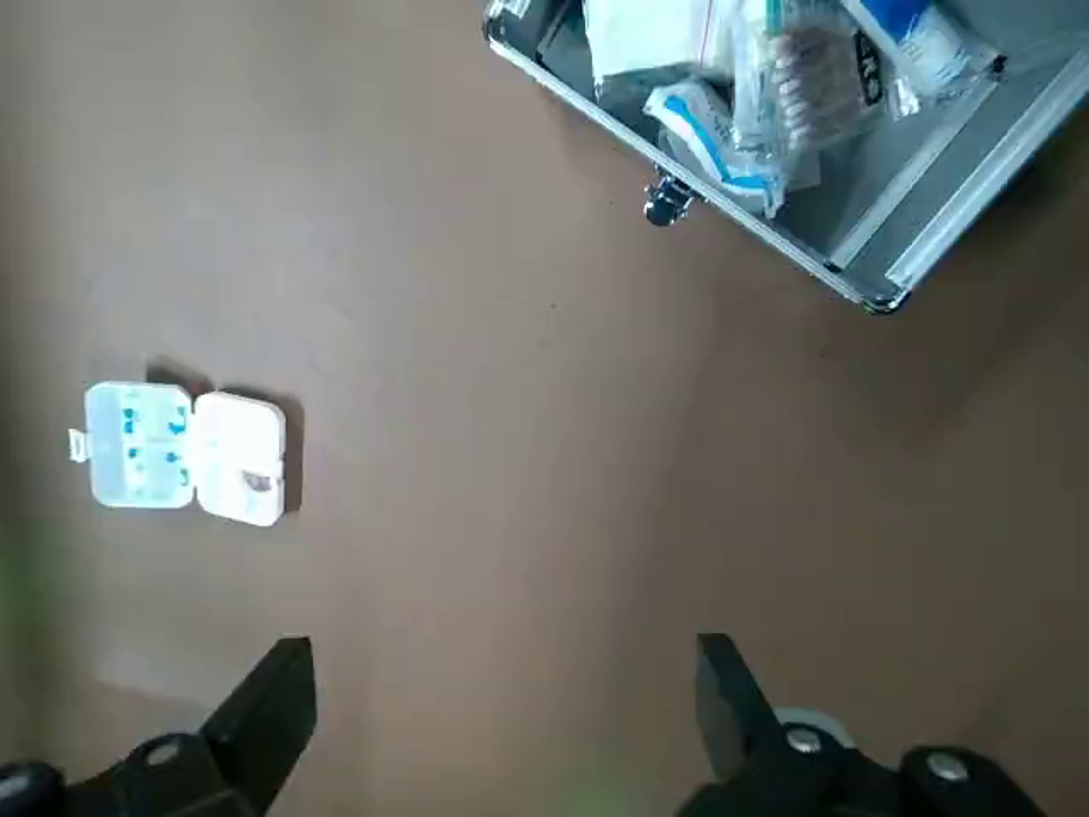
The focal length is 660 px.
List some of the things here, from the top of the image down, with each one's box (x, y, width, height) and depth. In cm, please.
- blue and white packet: [842, 0, 157, 97]; 36.0 cm
- white gauze pack: [584, 0, 153, 99]; 34.9 cm
- blue and white packet: [643, 80, 145, 138]; 34.2 cm
- small white plastic case: [70, 381, 216, 145]; 54.7 cm

